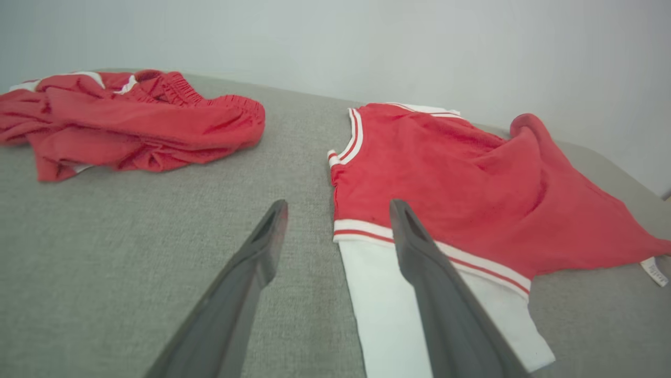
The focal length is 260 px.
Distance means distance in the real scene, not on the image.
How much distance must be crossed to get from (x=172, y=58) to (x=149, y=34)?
0.05m

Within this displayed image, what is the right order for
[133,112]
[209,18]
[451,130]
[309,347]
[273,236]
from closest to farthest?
[273,236] → [309,347] → [133,112] → [451,130] → [209,18]

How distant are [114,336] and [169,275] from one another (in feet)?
0.13

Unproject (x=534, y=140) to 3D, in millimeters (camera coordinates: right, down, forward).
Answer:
(286, -85, 362)

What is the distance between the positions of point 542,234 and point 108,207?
0.38 metres

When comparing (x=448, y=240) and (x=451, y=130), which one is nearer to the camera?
(x=448, y=240)

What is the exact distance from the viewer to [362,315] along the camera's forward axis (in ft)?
0.55

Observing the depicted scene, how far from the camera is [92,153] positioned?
0.614ft

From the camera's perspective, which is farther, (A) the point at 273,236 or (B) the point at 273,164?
(B) the point at 273,164

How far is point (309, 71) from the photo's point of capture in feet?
1.84

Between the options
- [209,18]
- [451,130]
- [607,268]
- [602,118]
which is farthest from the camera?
[602,118]

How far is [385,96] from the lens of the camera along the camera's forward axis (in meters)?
0.61

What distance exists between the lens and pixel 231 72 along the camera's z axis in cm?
54.6

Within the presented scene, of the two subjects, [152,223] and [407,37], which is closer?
[152,223]

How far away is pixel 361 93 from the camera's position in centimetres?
60.7

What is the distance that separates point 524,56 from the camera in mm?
586

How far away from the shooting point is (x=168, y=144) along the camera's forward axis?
8.16 inches

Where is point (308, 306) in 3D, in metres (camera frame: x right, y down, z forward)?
(-0.018, 0.069, 0.166)

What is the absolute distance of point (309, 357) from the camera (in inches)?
5.85

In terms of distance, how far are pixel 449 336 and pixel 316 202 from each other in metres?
0.17

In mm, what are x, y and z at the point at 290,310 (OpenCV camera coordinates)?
(-30, 70, 163)

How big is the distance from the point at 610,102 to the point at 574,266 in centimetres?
78.8

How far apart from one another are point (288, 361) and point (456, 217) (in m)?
0.18
